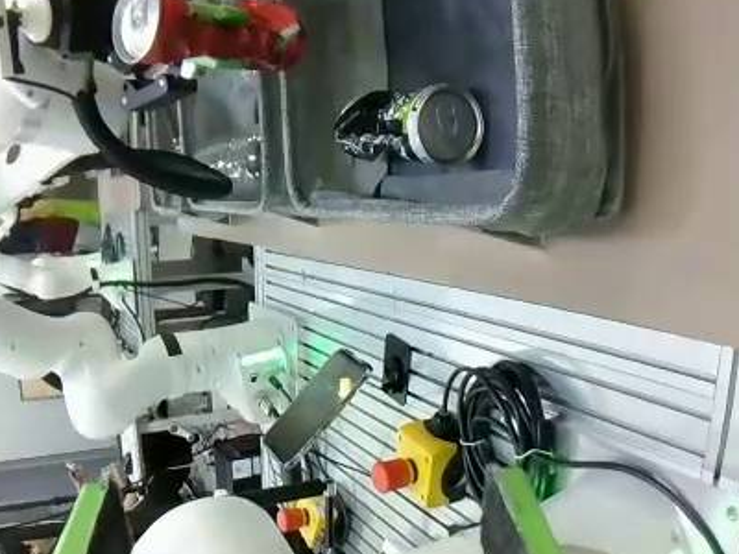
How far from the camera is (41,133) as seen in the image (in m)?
0.534

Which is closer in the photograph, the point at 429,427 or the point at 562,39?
the point at 562,39

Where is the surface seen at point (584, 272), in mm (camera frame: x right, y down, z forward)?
(133, -4, 401)

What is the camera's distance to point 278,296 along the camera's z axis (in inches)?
47.38

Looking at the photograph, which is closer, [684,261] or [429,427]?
[684,261]

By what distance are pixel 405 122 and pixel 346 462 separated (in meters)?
0.689

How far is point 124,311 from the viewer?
2.486m

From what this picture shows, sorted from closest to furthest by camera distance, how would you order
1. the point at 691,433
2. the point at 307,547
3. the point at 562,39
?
the point at 562,39
the point at 691,433
the point at 307,547

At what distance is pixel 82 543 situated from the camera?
0.122 metres

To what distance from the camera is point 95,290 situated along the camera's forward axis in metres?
2.516

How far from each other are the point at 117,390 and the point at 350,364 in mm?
419

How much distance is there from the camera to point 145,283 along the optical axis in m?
2.303

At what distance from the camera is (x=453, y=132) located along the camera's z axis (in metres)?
0.448

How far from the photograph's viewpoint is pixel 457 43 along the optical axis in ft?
1.550

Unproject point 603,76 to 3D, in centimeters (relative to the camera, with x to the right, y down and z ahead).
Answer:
(12.7, -10.7, 33.5)

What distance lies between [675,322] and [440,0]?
292 millimetres

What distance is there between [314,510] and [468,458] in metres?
0.392

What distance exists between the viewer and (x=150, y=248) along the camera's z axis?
2.341 metres

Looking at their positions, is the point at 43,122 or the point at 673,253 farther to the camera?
the point at 43,122

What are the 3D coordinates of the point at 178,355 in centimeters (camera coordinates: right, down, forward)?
(-32.3, 13.2, 109.5)

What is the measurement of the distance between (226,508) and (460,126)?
0.994ft

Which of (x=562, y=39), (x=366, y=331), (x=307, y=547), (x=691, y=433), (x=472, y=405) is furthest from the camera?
(x=307, y=547)

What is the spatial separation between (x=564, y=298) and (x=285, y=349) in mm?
790
